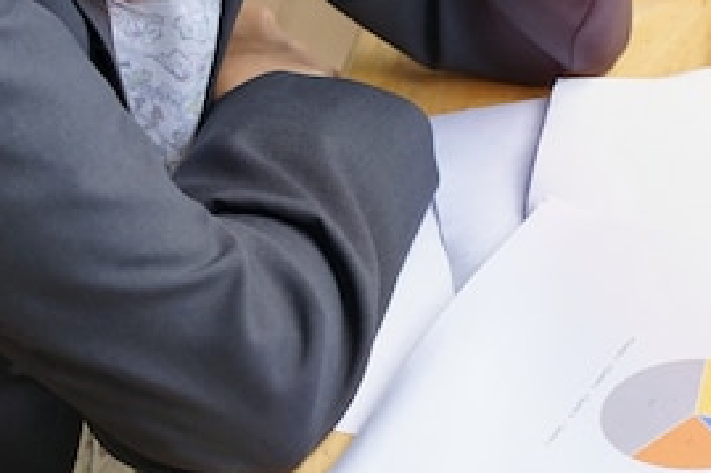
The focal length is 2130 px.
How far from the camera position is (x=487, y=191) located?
1077mm

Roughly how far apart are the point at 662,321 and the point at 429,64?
31cm

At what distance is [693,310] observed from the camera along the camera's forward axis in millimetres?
943

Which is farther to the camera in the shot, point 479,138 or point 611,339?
point 479,138

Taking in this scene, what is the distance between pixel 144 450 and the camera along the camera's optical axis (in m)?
0.92

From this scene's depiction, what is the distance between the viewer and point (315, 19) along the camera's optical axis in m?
2.12

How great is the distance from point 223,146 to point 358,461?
19 cm

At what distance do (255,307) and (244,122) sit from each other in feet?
0.49

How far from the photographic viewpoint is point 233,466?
907mm

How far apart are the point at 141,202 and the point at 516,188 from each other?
0.26 m

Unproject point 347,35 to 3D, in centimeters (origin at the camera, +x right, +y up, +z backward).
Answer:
(-1, 20, -215)

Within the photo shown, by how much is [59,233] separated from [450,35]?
386mm

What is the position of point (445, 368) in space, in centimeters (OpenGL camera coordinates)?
(4, -6, -94)

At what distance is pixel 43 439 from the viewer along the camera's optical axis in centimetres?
99

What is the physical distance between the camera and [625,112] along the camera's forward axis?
1108 millimetres

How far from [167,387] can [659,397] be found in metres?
0.21

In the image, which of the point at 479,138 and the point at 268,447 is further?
the point at 479,138

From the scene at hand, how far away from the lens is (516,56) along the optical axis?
116cm

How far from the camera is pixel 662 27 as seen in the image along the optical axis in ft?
3.95

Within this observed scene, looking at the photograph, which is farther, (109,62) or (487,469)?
(109,62)

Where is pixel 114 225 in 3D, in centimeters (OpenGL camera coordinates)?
(-10, 0, -86)
